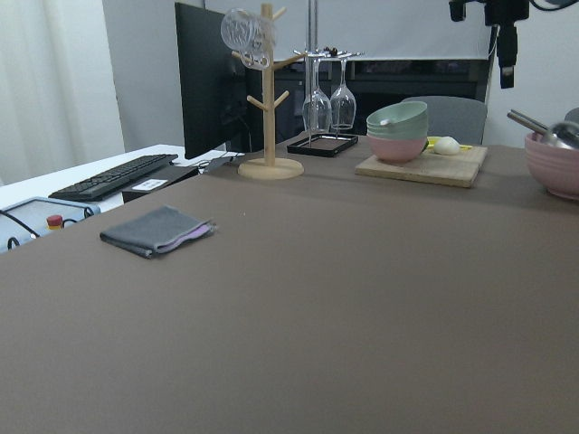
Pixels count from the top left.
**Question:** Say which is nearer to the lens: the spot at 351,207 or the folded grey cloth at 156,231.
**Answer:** The folded grey cloth at 156,231

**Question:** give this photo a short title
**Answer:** brown table with kitchenware

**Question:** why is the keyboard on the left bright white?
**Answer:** the keyboard is actually black, not white.

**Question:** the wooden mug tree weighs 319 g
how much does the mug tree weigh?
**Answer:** 319 g

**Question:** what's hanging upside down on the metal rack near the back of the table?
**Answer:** wine glasses

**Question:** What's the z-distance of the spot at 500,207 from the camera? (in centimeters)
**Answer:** Approximately 79.3 centimetres

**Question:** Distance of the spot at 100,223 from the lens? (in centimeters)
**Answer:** Approximately 74.6 centimetres

